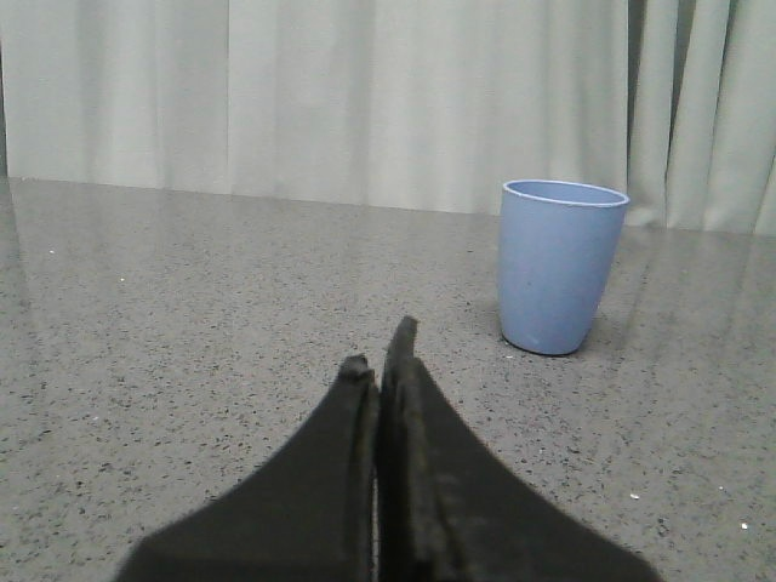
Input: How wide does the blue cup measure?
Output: 6.8 centimeters.
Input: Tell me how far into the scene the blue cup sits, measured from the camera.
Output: 36.4 centimeters.
